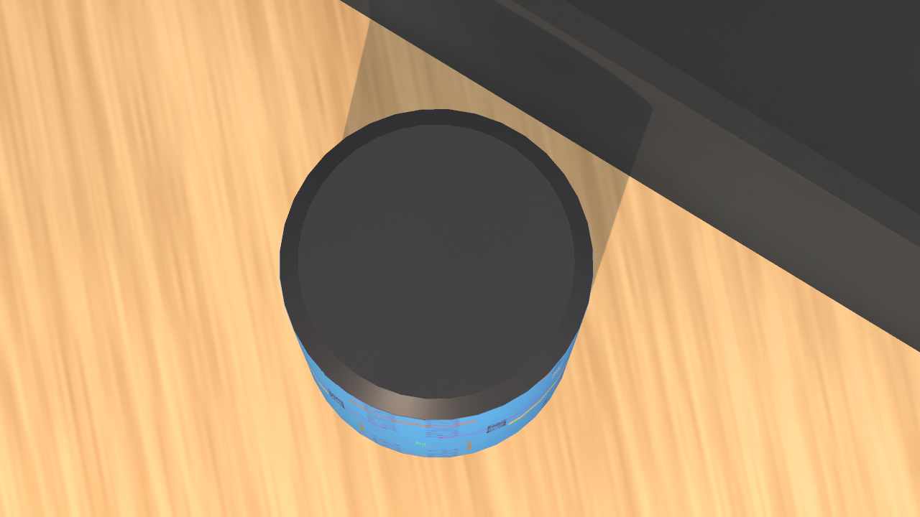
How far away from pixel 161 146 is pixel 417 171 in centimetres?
14.0

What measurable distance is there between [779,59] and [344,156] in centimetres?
16.3

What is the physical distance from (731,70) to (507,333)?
0.153m

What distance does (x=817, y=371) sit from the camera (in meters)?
0.834

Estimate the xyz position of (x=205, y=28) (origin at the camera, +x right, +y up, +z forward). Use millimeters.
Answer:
(-63, 57, 844)

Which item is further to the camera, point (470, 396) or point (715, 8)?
point (715, 8)

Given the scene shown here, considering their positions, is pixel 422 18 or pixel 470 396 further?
pixel 422 18

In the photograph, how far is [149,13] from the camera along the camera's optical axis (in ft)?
2.771

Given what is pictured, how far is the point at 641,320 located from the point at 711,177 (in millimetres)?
67

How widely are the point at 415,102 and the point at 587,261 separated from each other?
136mm

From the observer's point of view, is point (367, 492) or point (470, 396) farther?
point (367, 492)

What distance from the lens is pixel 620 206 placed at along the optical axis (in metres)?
0.839

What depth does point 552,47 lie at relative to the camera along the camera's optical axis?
0.746 metres

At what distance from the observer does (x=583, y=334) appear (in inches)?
32.87

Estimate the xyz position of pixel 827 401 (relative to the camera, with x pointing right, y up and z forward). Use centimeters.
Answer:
(9.0, -3.5, 83.3)

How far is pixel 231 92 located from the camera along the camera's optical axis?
2.763 feet

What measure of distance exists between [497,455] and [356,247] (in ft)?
0.429

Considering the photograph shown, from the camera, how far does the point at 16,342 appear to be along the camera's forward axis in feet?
2.737

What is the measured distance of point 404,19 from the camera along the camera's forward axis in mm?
818

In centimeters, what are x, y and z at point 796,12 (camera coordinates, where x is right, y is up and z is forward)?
(8.3, 6.1, 84.2)

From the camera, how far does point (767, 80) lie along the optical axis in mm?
840
